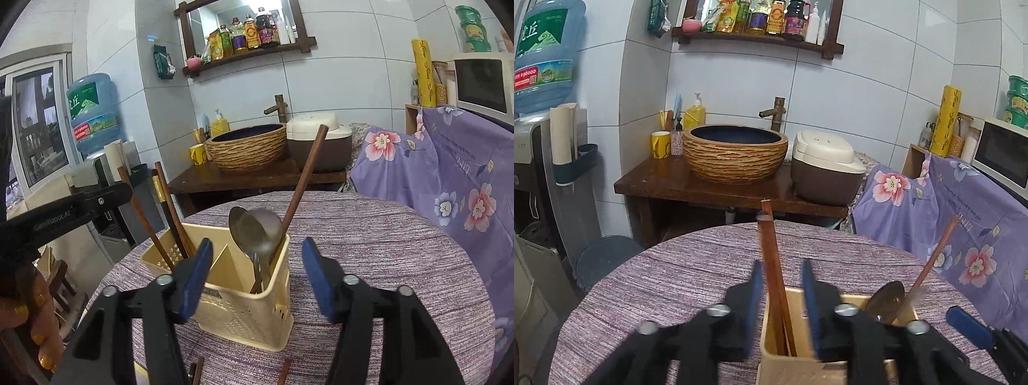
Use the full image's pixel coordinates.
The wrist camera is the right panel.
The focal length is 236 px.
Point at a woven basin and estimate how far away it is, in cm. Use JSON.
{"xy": [736, 151], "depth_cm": 67.1}
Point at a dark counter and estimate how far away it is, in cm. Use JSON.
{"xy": [659, 182], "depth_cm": 69.8}
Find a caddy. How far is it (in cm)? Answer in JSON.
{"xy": [801, 378], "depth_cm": 16.0}
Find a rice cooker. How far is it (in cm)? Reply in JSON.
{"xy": [826, 167], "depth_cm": 64.8}
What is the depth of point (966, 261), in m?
0.639
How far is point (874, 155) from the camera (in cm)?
116.5
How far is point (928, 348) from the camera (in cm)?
5.5
